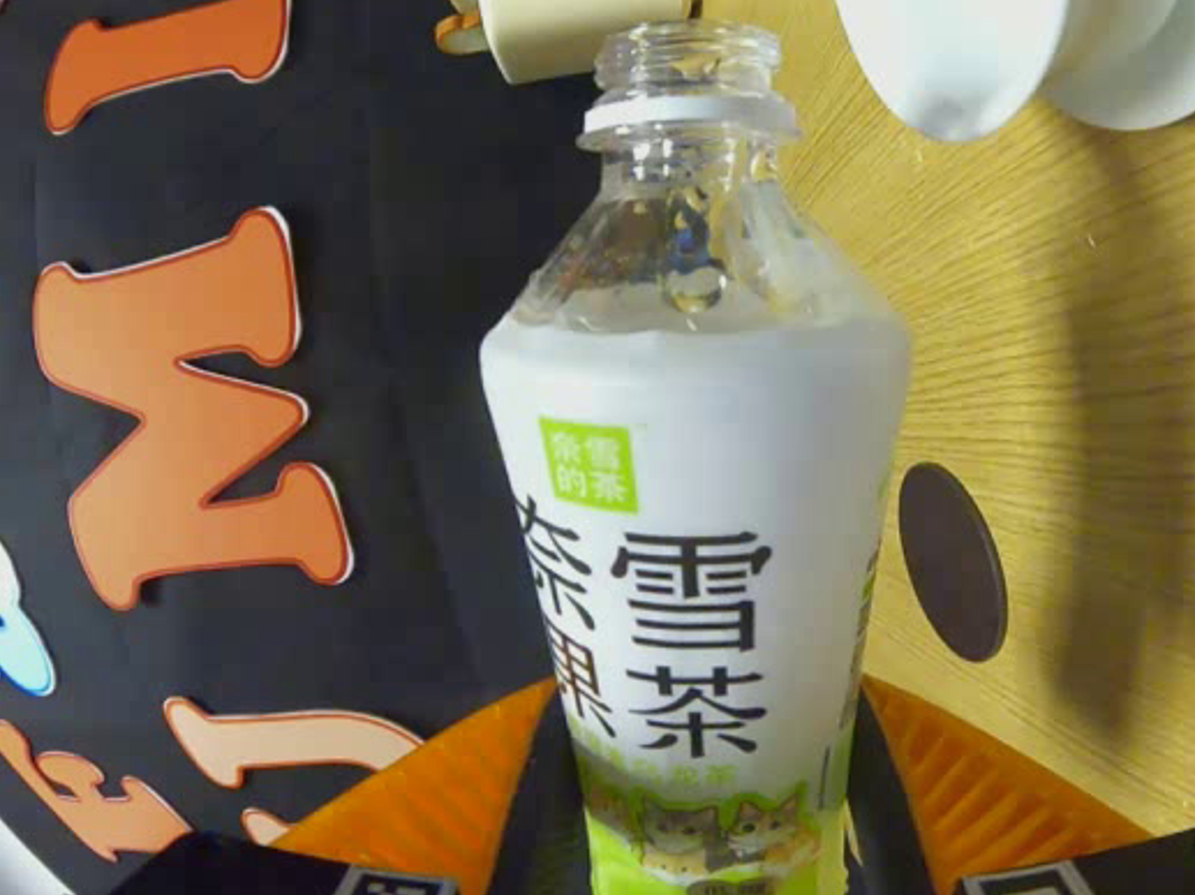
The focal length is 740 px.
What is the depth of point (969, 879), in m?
0.068
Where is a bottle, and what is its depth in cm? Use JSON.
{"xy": [696, 348], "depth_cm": 7.7}
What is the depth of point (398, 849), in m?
0.078
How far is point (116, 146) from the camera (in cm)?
50.5
